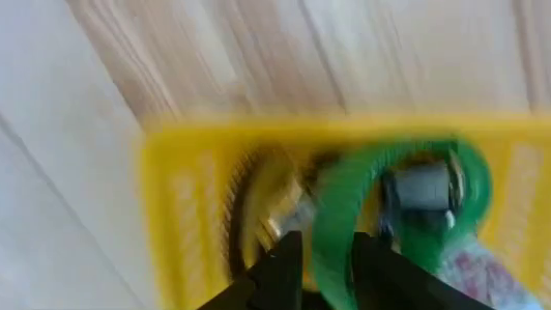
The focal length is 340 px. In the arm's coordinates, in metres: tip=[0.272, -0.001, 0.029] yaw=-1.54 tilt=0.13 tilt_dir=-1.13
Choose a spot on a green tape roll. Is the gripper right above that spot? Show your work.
Green tape roll: pixel (404, 212)
Where the gripper would land: (328, 245)
Gap right in the image ≈ 0.031 m
Gap up in the image ≈ 0.005 m
Image right, in the arm's axes = (cos(yaw), sin(yaw)) = (cos(-1.54), sin(-1.54)) = (0.031, -1.000)
Image up, in the arm's axes = (-sin(yaw), cos(yaw)) = (1.000, 0.031)
Move = gap right × image right + gap up × image up = 0.031 × (0.031, -1.000) + 0.005 × (1.000, 0.031) = (0.006, -0.031) m
Goal = tip + move = (0.272, -0.001) + (0.006, -0.031) = (0.278, -0.032) m
Distance to move = √(0.006² + (-0.031)²) = 0.032 m
Lined up (within 0.02 m)? 0.032 ≥ 0.02, so no
